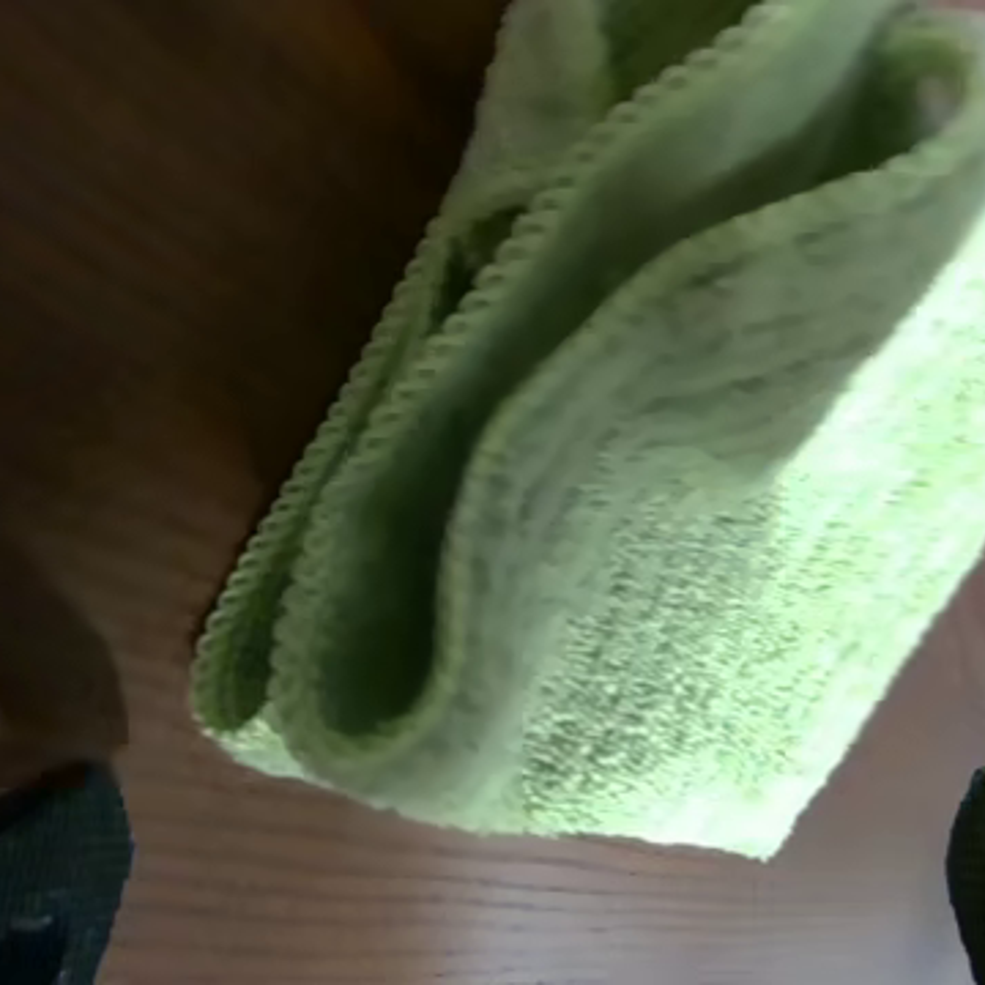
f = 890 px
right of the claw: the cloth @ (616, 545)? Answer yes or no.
Yes.
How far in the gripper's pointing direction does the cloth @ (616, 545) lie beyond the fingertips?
Roughly 25mm ahead of the tips.
